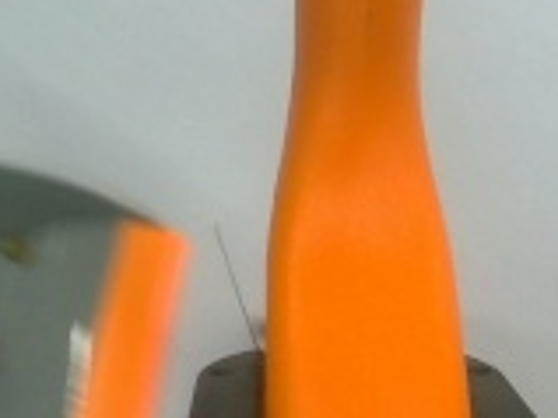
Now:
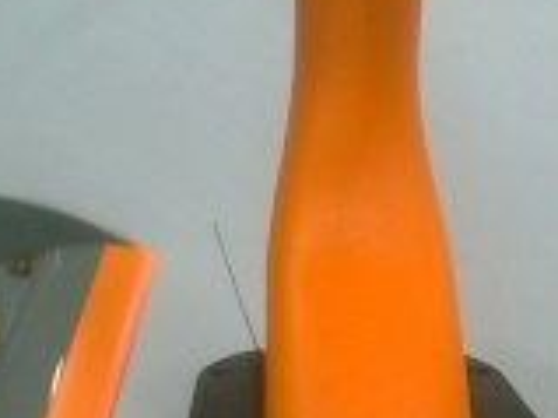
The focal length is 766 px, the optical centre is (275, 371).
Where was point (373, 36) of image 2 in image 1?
moved
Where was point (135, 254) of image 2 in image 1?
[158, 236]
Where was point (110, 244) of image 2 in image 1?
[126, 221]
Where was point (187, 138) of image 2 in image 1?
[213, 85]
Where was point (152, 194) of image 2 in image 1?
[175, 156]
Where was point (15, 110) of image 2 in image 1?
out of view
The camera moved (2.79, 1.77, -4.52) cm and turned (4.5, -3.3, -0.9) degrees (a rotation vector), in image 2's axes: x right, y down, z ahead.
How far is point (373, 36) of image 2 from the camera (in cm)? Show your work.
Match in image 1: it moved, so can't triangulate
Estimated depth ~ 9.8 cm
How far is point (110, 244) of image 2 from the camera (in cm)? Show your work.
Match in image 1: (126, 221)
Lens distortion: small
With the camera's turn undone = (126, 221) rotated by (-4.5, 3.3, 0.9) degrees = (175, 282)
Disparity in x = 175 - 110 = 65 px
Pixels from centre = 175 - 275 = -100 px
Depth = (focal length * move right - pixels from centre * move ahead) / disparity = (766 * 2.79 - (-100) * (-4.52)) / 65 = (2137.14 - 452) / 65 = 1685.14 / 65 = 25.9 cm
